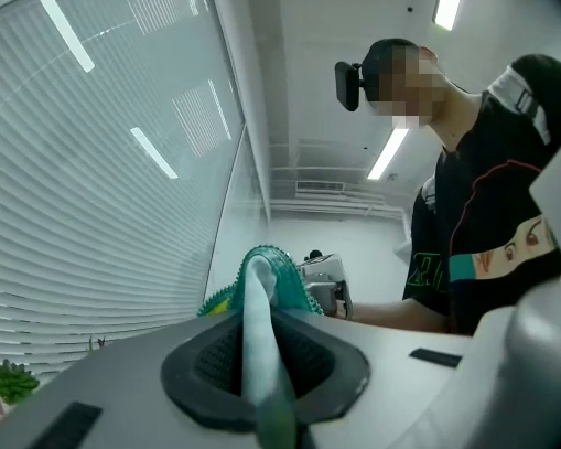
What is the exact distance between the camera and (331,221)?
359.5 cm

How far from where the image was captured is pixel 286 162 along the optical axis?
285.0 cm

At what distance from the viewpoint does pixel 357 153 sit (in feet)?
8.653

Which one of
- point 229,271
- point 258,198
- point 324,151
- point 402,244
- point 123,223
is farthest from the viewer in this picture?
point 402,244

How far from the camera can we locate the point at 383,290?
3.024m

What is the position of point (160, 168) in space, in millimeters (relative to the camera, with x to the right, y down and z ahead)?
(-385, -184, 438)

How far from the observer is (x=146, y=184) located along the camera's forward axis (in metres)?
0.386

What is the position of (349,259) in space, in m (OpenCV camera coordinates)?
(1.393, 0.701, 3.251)

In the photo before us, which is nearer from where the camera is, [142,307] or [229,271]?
[142,307]

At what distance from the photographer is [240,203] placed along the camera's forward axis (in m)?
1.331

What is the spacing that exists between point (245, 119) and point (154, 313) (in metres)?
1.520

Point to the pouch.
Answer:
(266, 269)

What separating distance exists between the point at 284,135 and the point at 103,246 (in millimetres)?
2625

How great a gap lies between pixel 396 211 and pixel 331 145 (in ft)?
6.860

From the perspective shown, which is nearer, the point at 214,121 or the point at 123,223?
the point at 123,223

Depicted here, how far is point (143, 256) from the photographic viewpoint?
39.2cm

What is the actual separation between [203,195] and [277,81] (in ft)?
6.499

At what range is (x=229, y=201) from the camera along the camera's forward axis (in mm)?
1079
